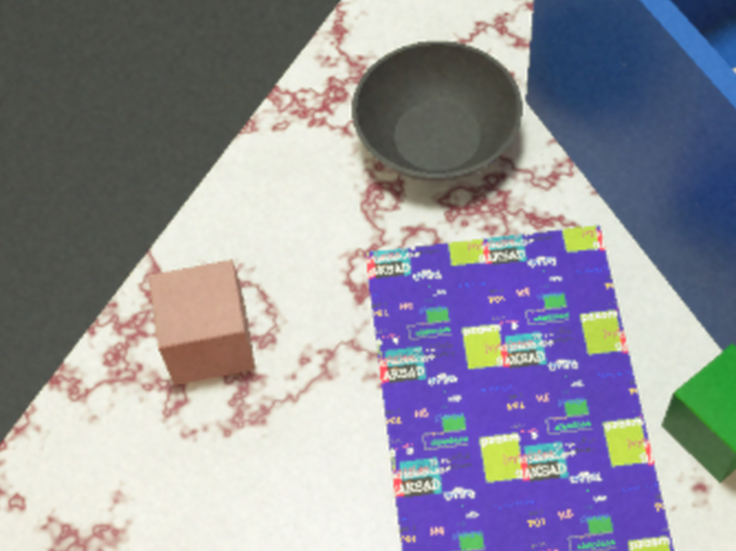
closest to lens, the block near (201, 321) or the bowl near (436, 110): block
farther of the cube near (726, 413) and point (723, 16): point (723, 16)
depth of point (165, 328) (cm): 67.0
depth order point (374, 119) vs point (425, 455) - farther: point (374, 119)
more remote of point (405, 126) and point (513, 490): point (405, 126)
lens-to-point (508, 499) distance (cm): 62.7
3D dist point (405, 126) to the bowl near (436, 110) (cm): 2.2
the cube near (726, 413) ↔ the block near (201, 321) distance (cm): 27.4
